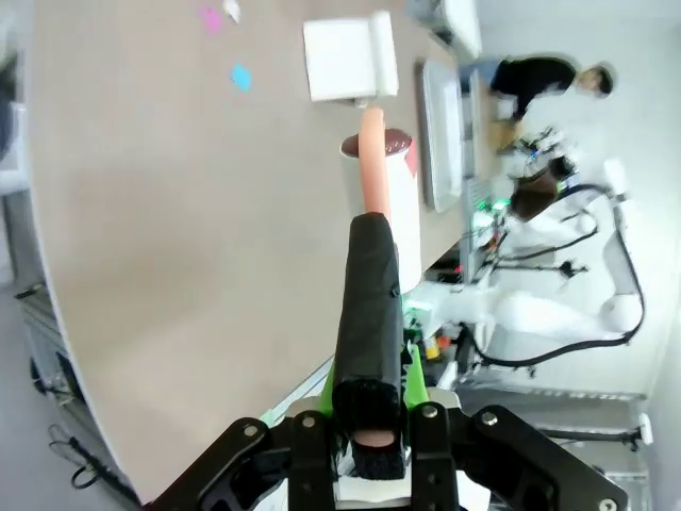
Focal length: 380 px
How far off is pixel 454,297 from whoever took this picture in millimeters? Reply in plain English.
1147 mm.

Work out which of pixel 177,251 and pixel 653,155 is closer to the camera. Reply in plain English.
It's pixel 177,251.

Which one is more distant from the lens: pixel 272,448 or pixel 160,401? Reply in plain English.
Pixel 160,401 is farther.

